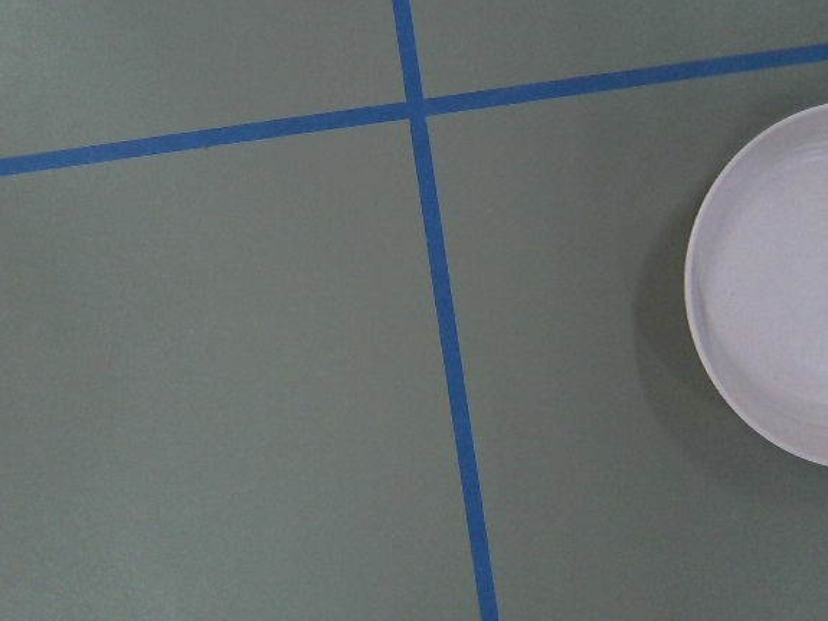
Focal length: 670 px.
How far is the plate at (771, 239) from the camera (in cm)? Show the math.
Physical span ≈ 16.6 cm
Opposite edges: (768, 128), (768, 440)
Span in the image = 440 − 128 = 312 px
Depth = focal length × physical span ÷ span in the image = 670 × 16.6 ÷ 312 = 35.6 cm
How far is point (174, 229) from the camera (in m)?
0.385
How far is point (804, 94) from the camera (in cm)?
38.7
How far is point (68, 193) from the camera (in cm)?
38.5
